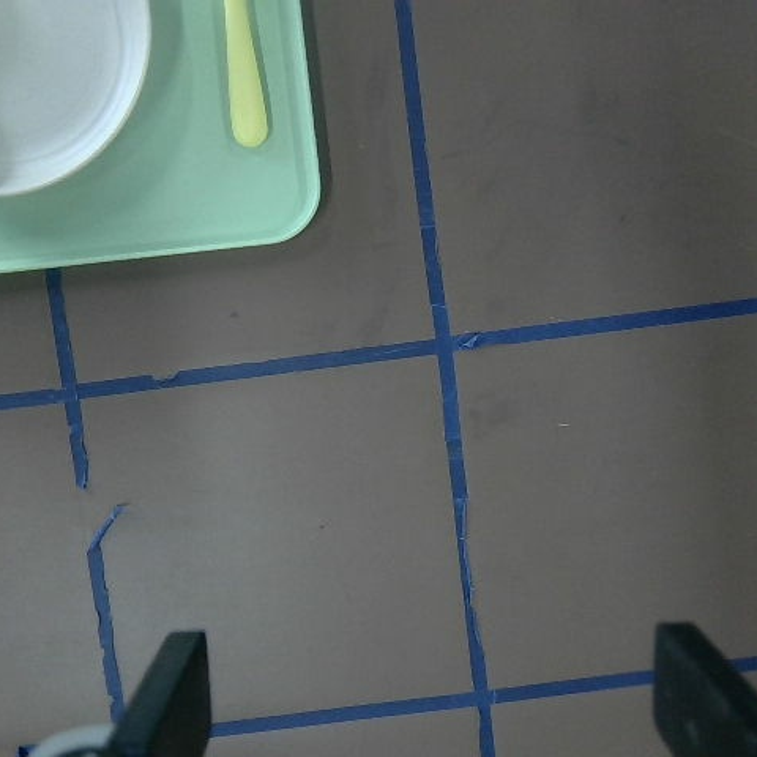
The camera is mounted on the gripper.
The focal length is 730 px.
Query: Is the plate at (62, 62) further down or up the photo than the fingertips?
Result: up
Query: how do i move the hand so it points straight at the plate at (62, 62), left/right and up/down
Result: left 0.209 m, up 0.226 m
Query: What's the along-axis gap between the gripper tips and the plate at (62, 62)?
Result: 0.321 m
